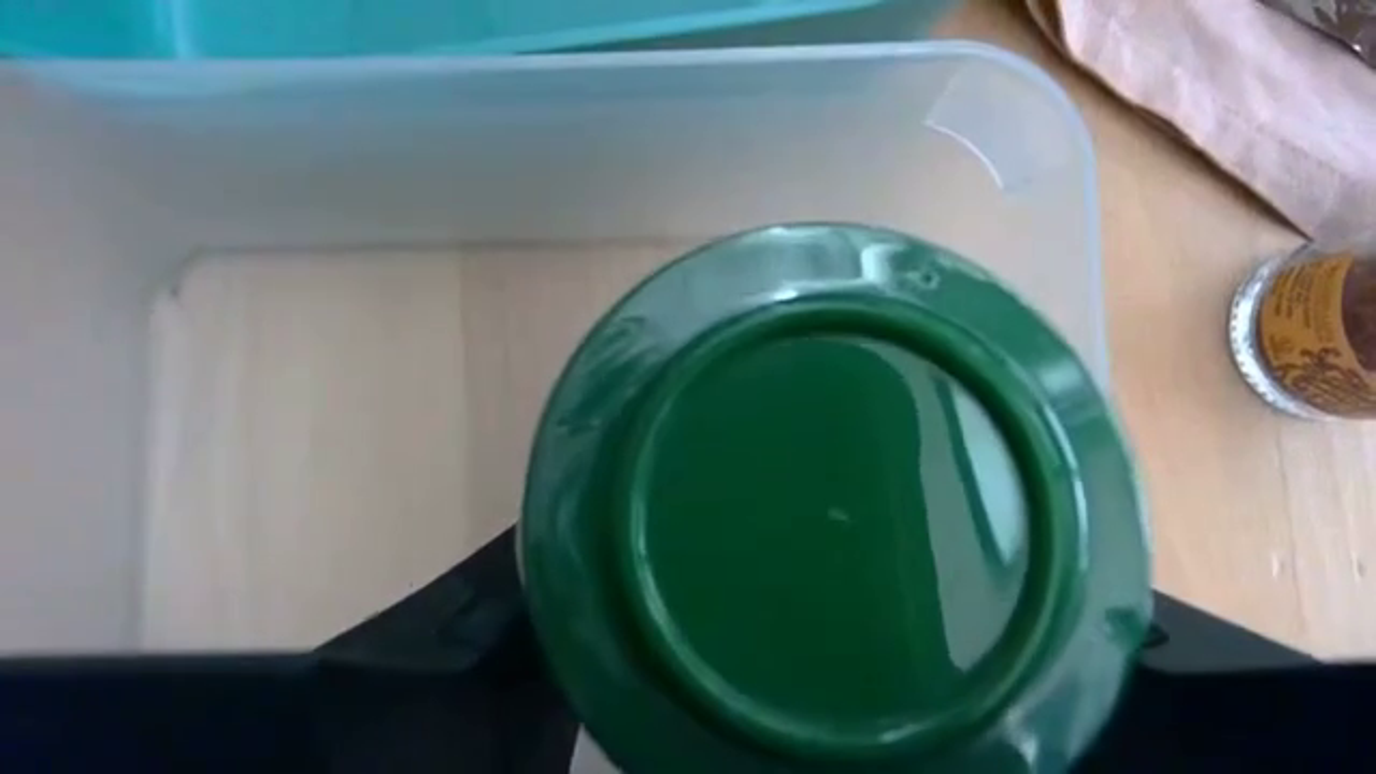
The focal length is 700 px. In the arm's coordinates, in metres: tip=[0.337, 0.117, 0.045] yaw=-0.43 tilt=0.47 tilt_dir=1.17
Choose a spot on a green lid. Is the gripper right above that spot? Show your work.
Green lid: pixel (828, 484)
Where the gripper would land: (755, 504)
Gap right in the image ≈ 0.002 m
Gap up in the image ≈ 0.005 m
Image right, in the arm's axes = (cos(yaw), sin(yaw)) = (cos(-0.43), sin(-0.43)) = (0.909, -0.417)
Image up, in the arm's axes = (-sin(yaw), cos(yaw)) = (0.417, 0.909)
Move = gap right * image right + gap up * image up = 0.002 * (0.909, -0.417) + 0.005 * (0.417, 0.909) = (0.004, 0.004) m
Goal = tip + move = (0.337, 0.117) + (0.004, 0.004) = (0.341, 0.121) m
Length of the move = sqrt(0.004^2 + 0.004^2) = 0.006 m
Lined up (within 0.02 m)? 0.006 < 0.02, so yes
